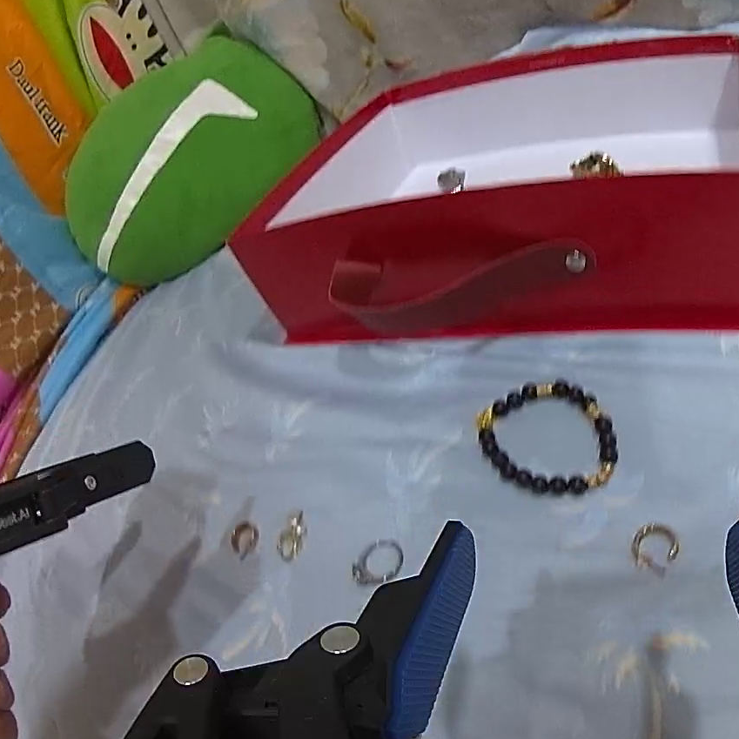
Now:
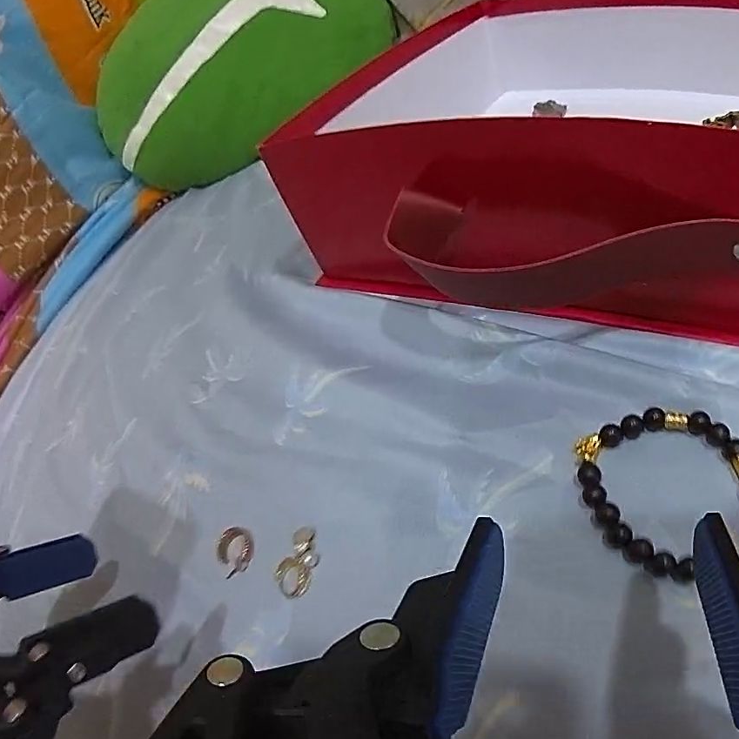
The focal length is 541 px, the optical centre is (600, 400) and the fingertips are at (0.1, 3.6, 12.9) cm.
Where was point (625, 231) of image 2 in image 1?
[488, 262]
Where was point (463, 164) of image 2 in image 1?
[378, 233]
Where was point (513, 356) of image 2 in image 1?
[431, 368]
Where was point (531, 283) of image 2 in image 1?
[434, 311]
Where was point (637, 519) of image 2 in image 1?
[522, 459]
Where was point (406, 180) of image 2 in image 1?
[339, 253]
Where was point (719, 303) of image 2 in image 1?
[572, 303]
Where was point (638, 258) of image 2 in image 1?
[504, 281]
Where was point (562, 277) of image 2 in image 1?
[453, 302]
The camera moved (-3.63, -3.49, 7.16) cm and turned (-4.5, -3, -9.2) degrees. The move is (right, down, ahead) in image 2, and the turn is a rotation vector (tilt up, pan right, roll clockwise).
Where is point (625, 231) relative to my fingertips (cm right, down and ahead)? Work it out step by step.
In image 1: (488, 262)
Lens distortion: small
Without the rotation = (488, 262) rotated by (4.5, 3, 9.2) degrees = (542, 203)
Parallax in x = 542 - 625 = -83 px
Pixels from centre = 542 - 600 = -58 px
Depth = (focal length × move right - pixels from centre × move ahead) / parallax = (541 × (-3.63) - (-58) × 7.16) / (-83) = (-1963.83 - (-415.28)) / (-83) = -1548.55 / (-83) = 18.7 cm
Right of the camera ≈ 0.9 cm
Down from the camera ≈ -6.0 cm
From the fingertips = (right, down, depth) - fingertips = (0.9, -6.0, 18.7) - (0.1, 3.6, 12.9) = (0.8, -9.6, 5.8) cm
Between the fingers? no
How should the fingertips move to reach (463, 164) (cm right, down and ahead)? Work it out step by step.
In image 1: (378, 233)
Lens distortion: too large to triangulate
Depth ≈ 18.2 cm
Right of the camera ≈ -5.1 cm
Down from the camera ≈ -8.7 cm
From the fingertips = (right, down, depth) - fingertips = (-5.1, -8.7, 18.2) - (0.1, 3.6, 12.9) = (-5.2, -12.3, 5.3) cm
Between the fingers? no
